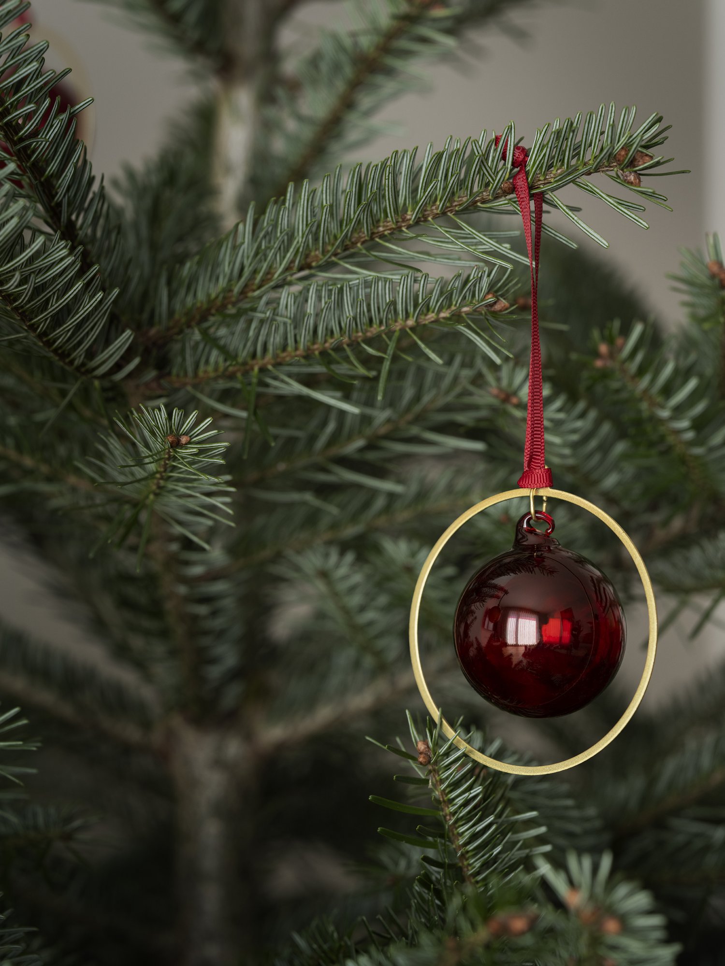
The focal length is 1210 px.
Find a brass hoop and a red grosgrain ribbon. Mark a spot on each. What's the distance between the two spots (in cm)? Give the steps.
Brass hoop: pixel (649, 643), depth ≈ 43.0 cm
Red grosgrain ribbon: pixel (536, 383), depth ≈ 43.3 cm
Offset across the image ≈ 10.1 cm
Depth offset = 43.3 − 43.0 = 0.3 cm
Straight-line distance = √(offset across the image² + depth offset²) = √(10.1² + 0.3²) = 10.1 cm
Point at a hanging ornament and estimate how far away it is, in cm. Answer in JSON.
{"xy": [535, 582], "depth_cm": 41.5}
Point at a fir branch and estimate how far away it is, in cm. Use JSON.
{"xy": [375, 216], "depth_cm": 41.4}
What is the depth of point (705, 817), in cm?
56.9
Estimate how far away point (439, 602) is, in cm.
53.2
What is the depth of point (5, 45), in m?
0.370
